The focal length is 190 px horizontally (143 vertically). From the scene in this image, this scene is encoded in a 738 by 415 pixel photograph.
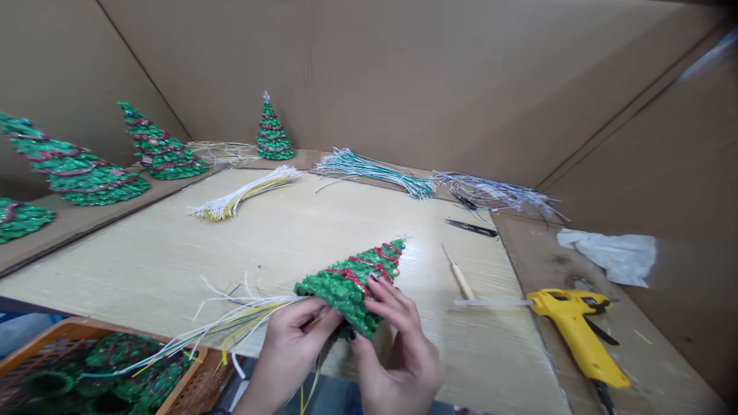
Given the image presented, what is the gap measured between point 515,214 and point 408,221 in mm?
277

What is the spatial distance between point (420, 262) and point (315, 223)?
0.21 meters

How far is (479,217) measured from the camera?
42.6 cm

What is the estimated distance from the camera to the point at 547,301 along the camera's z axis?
0.24 metres

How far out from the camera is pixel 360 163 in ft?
1.77

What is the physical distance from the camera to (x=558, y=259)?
0.34 metres

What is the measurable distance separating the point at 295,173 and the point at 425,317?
0.43m

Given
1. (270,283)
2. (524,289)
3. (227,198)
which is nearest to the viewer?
(270,283)

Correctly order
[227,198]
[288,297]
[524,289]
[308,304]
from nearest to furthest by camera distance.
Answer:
[308,304] → [288,297] → [524,289] → [227,198]

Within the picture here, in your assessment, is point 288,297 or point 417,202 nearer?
point 288,297

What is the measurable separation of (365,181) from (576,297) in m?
0.45

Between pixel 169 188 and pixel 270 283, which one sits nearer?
pixel 270 283

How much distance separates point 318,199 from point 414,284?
0.938 ft

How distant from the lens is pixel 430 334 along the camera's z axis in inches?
8.68

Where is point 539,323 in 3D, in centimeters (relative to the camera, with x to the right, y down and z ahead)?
(22.5, 20.3, 24.4)

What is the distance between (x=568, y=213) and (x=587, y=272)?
7.652 ft

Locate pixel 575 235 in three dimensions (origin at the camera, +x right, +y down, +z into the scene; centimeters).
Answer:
(41.0, 7.4, 37.0)

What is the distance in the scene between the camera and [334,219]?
14.49 inches

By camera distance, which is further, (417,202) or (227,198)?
(417,202)

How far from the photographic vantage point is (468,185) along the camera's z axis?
537 mm

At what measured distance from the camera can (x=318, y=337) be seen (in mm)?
158

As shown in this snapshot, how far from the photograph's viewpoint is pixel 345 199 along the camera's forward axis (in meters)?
0.42

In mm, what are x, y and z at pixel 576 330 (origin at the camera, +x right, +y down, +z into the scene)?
(250, 197, 222)
